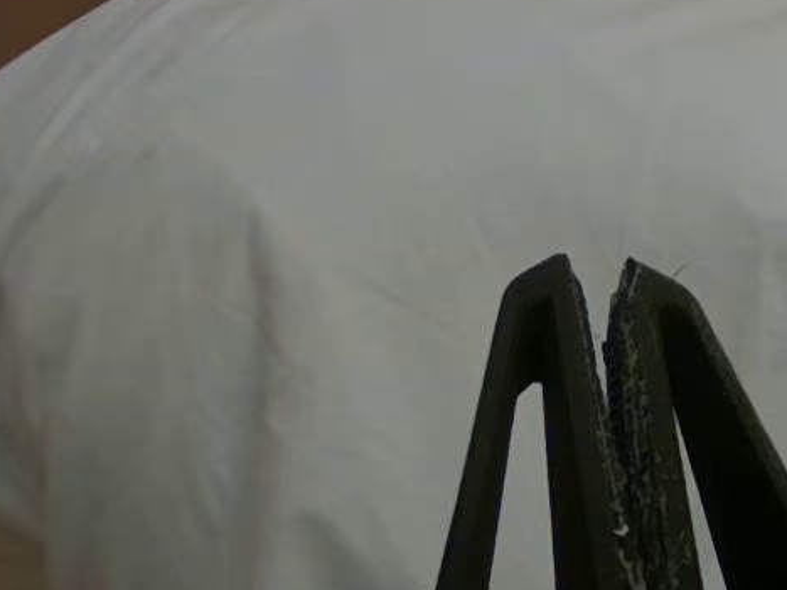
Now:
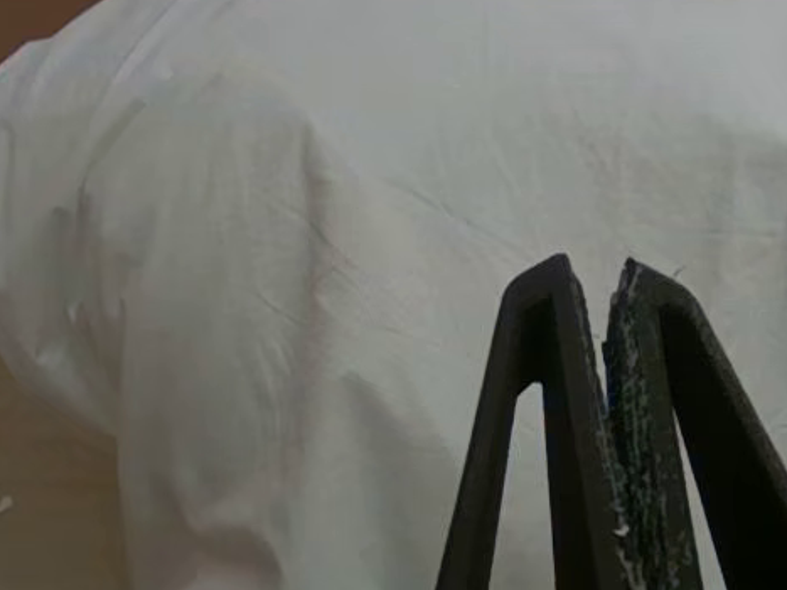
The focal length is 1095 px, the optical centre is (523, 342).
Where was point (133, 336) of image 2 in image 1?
[58, 450]
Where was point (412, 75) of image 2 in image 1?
[378, 148]
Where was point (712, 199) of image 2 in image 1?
[733, 297]
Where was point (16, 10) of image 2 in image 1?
out of view
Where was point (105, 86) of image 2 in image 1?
[25, 157]
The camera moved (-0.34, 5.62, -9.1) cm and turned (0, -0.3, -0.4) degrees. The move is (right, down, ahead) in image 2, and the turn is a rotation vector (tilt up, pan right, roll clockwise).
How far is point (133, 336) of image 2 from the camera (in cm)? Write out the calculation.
Same point in image 1: (58, 450)
Lens distortion: small
Without the rotation = (58, 450) rotated by (0, 0.3, 0.4) degrees = (64, 447)
Disparity in y = 447 - 336 = 111 px
Pixels from centre = 447 - 342 = 105 px
Depth = (focal length × move down - pixels from centre × move ahead) / disparity = (1095 × 5.62 - 105 × (-9.1)) / 111 = (6153.9 - (-955.5)) / 111 = 7109.4 / 111 = 64.0 cm
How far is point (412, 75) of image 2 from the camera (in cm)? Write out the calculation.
Same point in image 1: (378, 148)
Lens distortion: small
Without the rotation = (378, 148) rotated by (0, 0.3, 0.4) degrees = (385, 147)
Disparity in y = 147 - 75 = 72 px
Pixels from centre = 147 - 342 = -195 px
Depth = (focal length × move down - pixels from centre × move ahead) / disparity = (1095 × 5.62 - (-195) × (-9.1)) / 72 = (6153.9 - 1774.5) / 72 = 4379.4 / 72 = 60.8 cm
